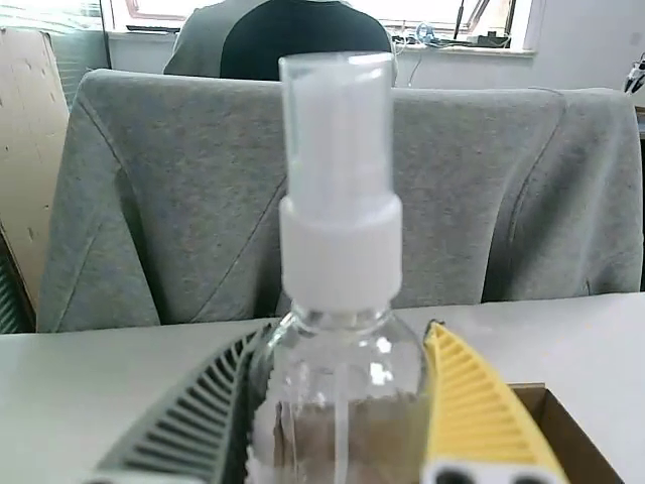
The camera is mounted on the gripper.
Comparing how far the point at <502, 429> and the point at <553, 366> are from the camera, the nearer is the point at <502, 429>.
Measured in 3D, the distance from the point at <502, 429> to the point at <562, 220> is 39.5 centimetres.
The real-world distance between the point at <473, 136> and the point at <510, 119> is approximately 3.5 centimetres.
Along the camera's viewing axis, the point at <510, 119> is 36.3 centimetres out.
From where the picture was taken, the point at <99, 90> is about 31.9 centimetres away.
